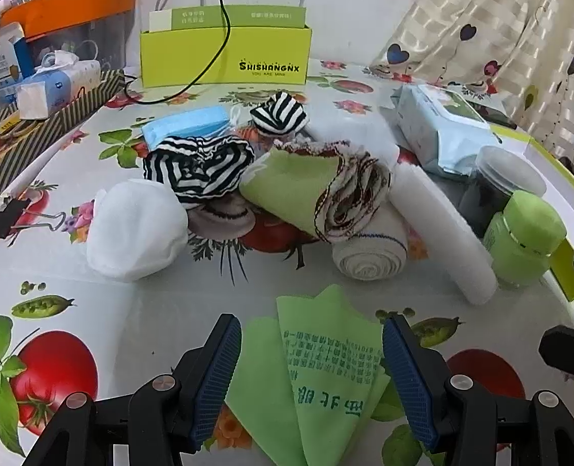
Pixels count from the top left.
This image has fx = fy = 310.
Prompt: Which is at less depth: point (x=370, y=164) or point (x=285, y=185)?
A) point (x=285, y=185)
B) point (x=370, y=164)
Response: B) point (x=370, y=164)

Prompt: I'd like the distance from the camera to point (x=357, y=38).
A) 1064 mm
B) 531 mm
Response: B) 531 mm

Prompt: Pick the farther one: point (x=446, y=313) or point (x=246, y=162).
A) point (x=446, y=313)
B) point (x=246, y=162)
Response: B) point (x=246, y=162)

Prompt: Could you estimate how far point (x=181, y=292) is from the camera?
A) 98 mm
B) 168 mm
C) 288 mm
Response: B) 168 mm

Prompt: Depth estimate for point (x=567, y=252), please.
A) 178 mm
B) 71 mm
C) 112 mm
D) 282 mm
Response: A) 178 mm

